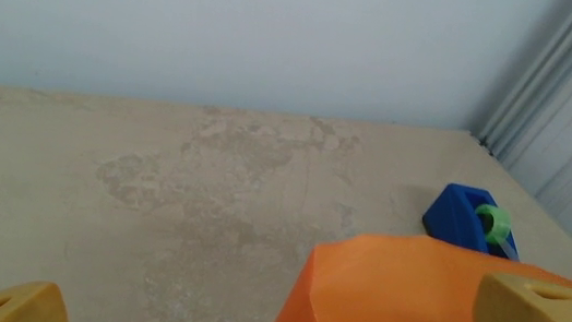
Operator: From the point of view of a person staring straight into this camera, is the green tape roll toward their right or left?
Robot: left
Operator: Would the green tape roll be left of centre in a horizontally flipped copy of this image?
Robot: yes
